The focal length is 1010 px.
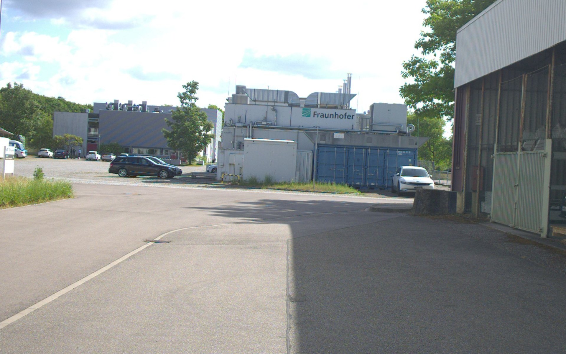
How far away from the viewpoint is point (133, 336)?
338 inches

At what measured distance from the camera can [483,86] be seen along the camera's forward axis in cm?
3121

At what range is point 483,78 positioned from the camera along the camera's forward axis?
2803 centimetres

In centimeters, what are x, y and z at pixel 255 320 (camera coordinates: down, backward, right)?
(139, -960, -25)

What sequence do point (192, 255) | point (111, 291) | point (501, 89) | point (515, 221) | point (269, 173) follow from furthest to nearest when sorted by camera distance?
point (269, 173) → point (501, 89) → point (515, 221) → point (192, 255) → point (111, 291)

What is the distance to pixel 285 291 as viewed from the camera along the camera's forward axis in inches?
465

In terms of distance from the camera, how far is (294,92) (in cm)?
6630

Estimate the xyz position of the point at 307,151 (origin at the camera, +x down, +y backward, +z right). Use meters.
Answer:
(-1.36, -62.08, 1.59)

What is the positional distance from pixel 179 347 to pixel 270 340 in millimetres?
864

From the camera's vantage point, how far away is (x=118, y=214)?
2528cm

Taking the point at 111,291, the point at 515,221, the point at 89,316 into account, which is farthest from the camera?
the point at 515,221

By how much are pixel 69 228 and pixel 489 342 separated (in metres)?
13.2

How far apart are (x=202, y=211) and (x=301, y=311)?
59.8 ft

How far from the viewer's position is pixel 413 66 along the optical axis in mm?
41882

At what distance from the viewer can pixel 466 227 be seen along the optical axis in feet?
81.6

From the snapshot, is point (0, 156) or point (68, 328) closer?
point (68, 328)

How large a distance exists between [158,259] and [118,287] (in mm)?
3548

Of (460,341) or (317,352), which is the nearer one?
(317,352)

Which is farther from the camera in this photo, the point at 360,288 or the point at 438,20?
the point at 438,20

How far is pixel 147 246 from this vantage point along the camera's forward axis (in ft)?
58.8

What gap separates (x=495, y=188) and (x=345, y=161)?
1128 inches

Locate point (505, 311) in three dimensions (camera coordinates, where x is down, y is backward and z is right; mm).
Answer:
(1452, -10715, 2379)

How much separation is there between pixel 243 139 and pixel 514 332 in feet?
186
